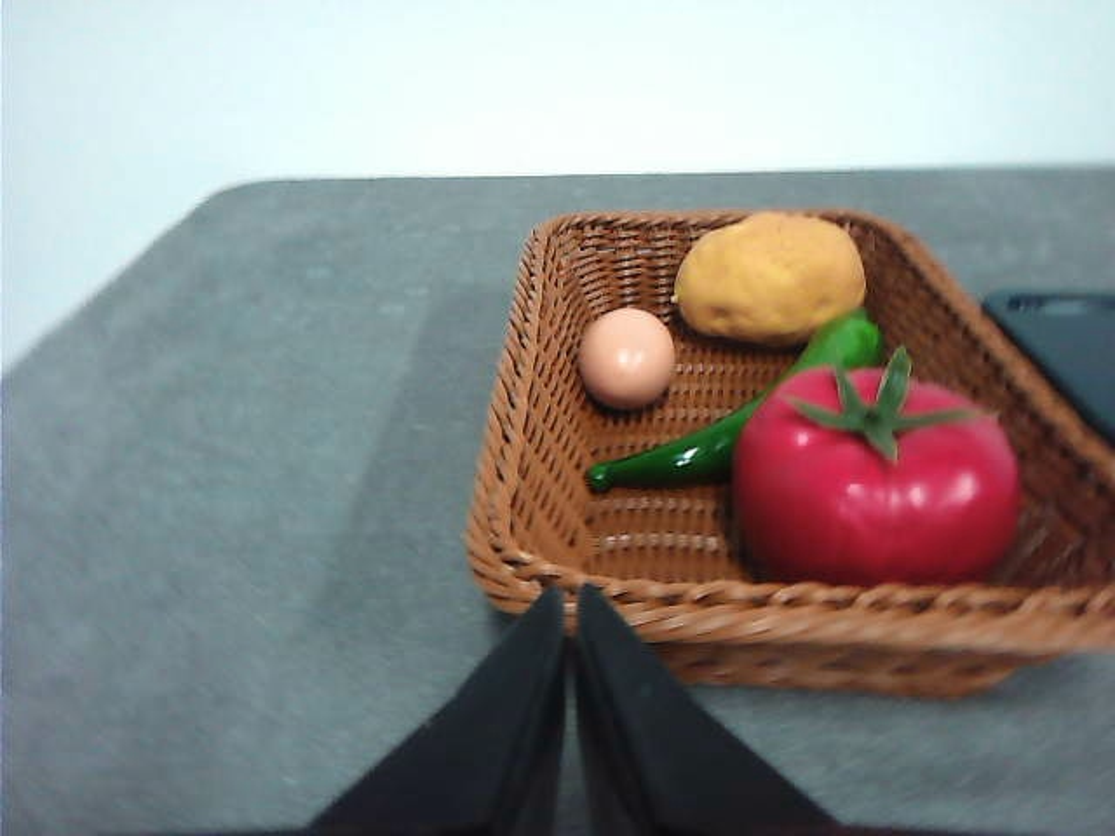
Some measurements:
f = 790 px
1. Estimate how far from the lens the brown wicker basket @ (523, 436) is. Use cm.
about 26.3 cm
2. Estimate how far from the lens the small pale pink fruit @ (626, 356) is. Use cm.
about 33.9 cm
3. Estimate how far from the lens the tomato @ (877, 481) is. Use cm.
about 22.2 cm
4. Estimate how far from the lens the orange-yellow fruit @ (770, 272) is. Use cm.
about 37.0 cm
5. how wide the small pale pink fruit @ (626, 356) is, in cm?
about 4.3 cm
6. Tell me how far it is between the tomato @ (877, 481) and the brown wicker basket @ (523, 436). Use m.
about 0.110 m
